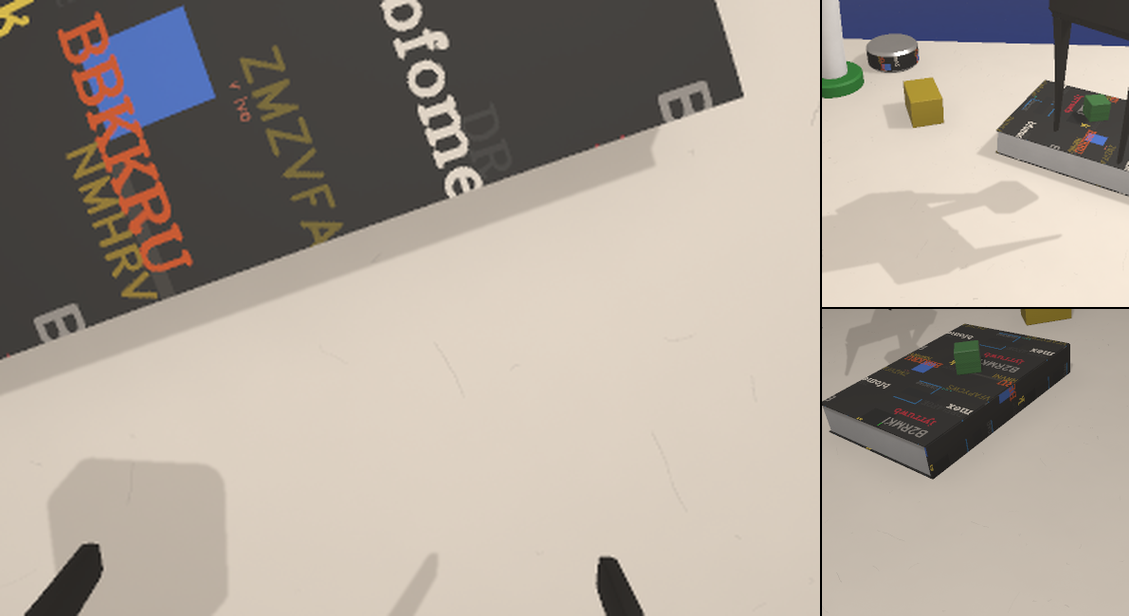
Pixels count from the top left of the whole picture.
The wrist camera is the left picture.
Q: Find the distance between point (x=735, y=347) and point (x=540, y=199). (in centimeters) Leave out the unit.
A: 6.5
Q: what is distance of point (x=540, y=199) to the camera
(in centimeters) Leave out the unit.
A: 18.6
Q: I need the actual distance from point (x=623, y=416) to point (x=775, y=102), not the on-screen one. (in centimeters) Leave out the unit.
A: 8.7
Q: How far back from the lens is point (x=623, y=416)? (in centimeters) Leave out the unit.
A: 20.1
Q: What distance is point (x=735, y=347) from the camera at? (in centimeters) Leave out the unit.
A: 19.7
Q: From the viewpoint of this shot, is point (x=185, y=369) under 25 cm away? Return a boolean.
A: True
